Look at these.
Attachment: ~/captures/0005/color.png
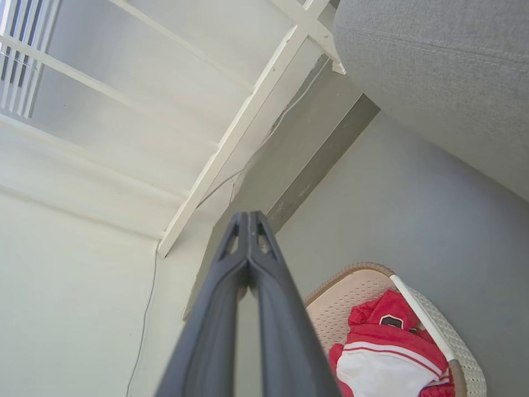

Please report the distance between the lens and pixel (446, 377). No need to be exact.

33cm

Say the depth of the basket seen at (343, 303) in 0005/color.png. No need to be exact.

44cm

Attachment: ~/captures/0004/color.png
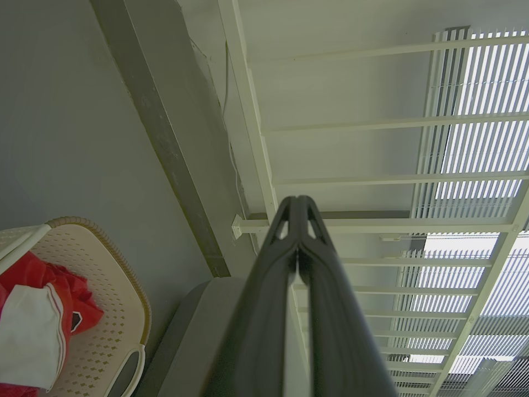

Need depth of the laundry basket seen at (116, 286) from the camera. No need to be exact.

46cm

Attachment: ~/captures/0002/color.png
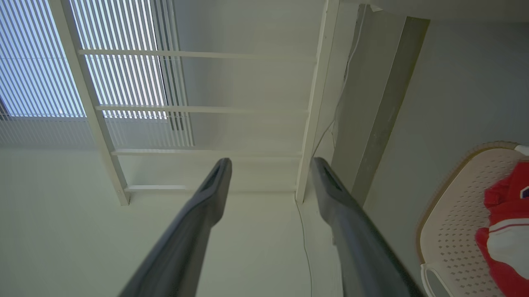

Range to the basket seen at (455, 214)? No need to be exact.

35cm

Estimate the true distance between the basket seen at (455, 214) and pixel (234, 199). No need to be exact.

77cm

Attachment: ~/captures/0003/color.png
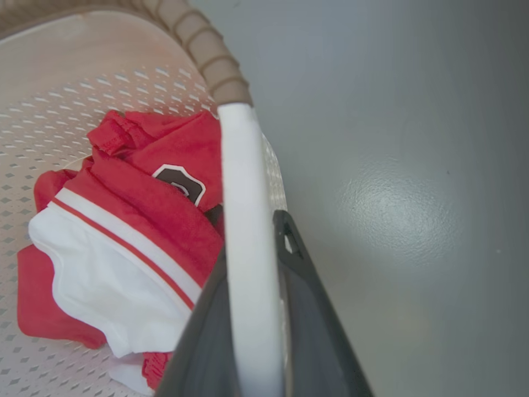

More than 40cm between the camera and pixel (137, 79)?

nope

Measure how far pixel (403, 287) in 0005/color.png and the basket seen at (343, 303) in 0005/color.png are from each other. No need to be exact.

13cm

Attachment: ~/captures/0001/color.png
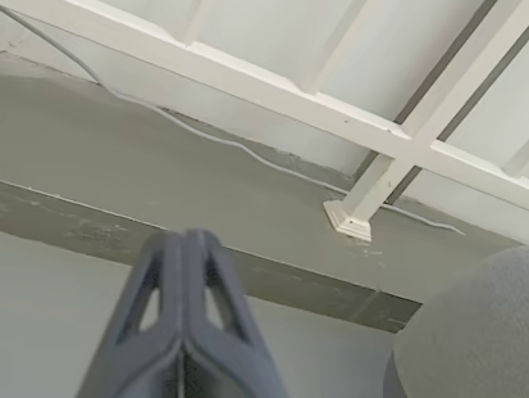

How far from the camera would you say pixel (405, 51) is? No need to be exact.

105cm

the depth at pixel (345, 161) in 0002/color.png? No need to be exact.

83cm

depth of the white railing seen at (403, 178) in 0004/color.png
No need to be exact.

76cm

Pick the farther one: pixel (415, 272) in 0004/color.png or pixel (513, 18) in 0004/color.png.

pixel (415, 272) in 0004/color.png

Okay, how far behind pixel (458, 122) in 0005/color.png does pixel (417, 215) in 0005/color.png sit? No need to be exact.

26cm

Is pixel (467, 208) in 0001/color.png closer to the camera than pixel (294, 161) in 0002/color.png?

nope

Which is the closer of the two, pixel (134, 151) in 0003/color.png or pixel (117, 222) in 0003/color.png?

pixel (117, 222) in 0003/color.png

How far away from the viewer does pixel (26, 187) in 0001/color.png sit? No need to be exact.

66cm

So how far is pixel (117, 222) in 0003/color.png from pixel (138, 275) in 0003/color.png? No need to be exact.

3cm

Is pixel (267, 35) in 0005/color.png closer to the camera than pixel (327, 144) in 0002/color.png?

yep

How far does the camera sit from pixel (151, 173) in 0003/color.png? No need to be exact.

16cm

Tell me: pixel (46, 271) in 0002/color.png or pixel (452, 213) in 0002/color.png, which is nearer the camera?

pixel (452, 213) in 0002/color.png

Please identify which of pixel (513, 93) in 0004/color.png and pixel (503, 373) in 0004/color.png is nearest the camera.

pixel (513, 93) in 0004/color.png

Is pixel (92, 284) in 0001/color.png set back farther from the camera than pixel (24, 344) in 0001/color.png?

yep

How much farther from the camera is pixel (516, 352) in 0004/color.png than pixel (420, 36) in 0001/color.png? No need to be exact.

30cm

